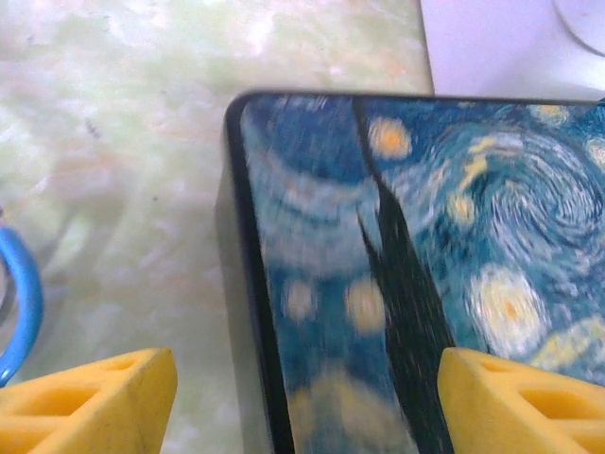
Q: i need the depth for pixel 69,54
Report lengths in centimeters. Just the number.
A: 20
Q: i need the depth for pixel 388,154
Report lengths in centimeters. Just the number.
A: 13
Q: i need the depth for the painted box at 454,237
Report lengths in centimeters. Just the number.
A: 13
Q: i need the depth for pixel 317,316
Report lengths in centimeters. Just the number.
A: 11
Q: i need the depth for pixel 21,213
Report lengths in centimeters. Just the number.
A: 17
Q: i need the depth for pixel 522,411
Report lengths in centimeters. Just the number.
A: 6
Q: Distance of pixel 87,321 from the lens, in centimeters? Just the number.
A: 16
